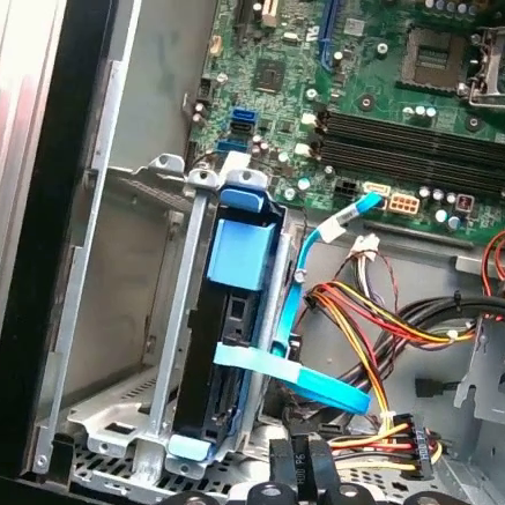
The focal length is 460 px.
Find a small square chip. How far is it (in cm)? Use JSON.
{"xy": [269, 74], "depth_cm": 32.6}
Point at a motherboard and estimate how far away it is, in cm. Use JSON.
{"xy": [339, 93], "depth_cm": 32.3}
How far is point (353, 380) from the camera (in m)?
0.27
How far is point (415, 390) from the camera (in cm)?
33.5
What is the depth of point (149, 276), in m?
0.33
